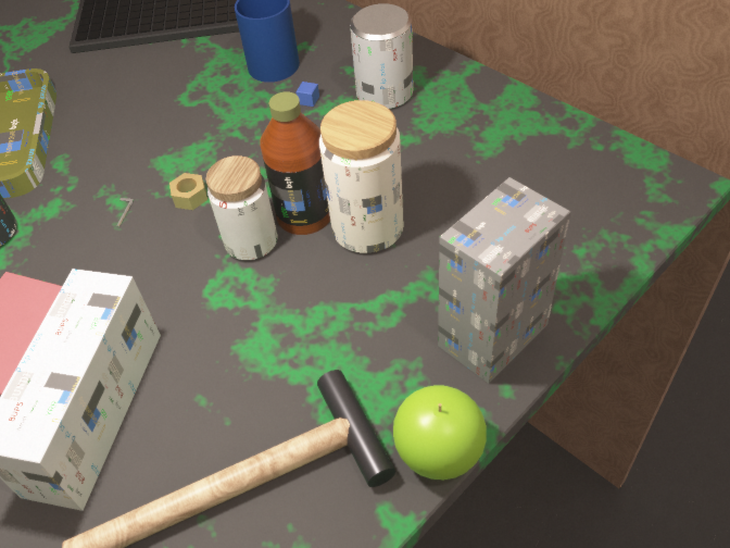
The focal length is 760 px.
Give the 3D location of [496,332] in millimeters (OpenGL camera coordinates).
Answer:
(113, -50, -659)

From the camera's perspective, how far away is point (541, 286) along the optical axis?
68.0 cm

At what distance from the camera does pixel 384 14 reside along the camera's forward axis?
36.26 inches

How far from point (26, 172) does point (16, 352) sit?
0.902 ft

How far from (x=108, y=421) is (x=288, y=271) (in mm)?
244

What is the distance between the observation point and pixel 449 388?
0.65 meters

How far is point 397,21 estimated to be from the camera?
0.91m

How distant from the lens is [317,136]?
77.9 cm

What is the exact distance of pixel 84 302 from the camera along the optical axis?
0.69 m

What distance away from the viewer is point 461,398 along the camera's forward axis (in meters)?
0.64

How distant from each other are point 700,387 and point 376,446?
1.30 m

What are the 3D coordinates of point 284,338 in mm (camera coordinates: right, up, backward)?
(-81, -65, -767)

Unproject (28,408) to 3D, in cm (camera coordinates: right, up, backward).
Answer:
(-27.7, -11.1, -62.1)

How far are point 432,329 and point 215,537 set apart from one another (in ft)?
0.93

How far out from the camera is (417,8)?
1.15m

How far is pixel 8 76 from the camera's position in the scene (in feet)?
3.42

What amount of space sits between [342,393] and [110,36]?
27.87 inches
